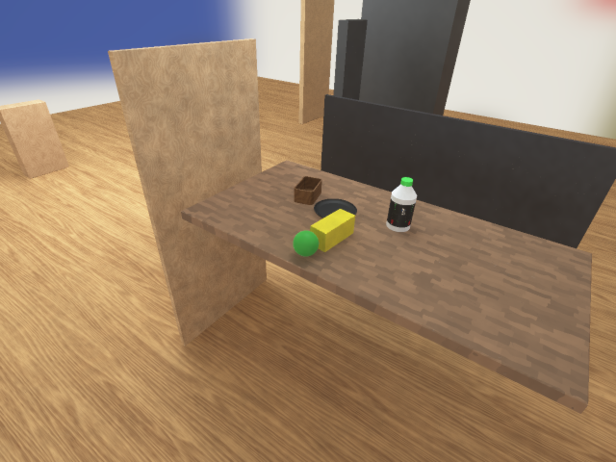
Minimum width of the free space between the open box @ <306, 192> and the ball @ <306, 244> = 22.0 cm
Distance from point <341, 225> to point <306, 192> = 22.1 cm
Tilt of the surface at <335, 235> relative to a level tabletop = 89°
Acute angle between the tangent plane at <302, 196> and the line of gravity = 0°
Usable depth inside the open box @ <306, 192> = 4.3 cm
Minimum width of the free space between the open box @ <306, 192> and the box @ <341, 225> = 14.0 cm
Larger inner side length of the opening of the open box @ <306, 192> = 9.5 cm
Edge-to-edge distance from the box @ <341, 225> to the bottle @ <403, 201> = 10.8 cm
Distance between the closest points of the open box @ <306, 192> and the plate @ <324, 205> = 1.4 cm
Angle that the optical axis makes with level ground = 33°
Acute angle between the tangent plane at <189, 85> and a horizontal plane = 90°
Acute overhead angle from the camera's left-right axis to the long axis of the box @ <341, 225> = 48°
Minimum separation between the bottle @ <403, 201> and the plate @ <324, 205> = 9.1 cm
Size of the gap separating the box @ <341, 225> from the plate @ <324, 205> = 1.5 cm
